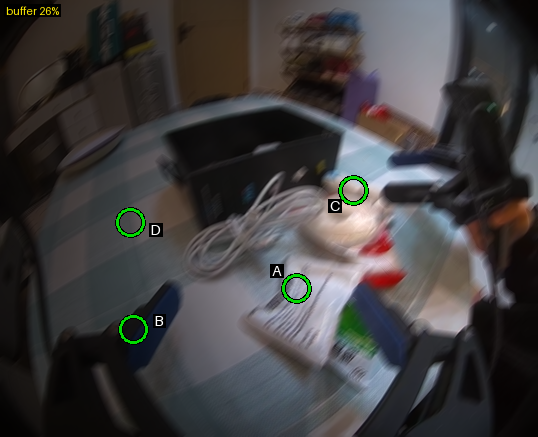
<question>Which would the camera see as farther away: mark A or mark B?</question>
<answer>mark A</answer>
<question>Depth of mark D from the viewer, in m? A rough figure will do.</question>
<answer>roughly 0.21 metres</answer>
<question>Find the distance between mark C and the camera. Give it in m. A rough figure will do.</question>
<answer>roughly 0.22 metres</answer>
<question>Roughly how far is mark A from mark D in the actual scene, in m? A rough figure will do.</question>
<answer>roughly 0.20 metres</answer>
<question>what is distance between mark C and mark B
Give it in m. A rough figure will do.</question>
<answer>roughly 0.23 metres</answer>
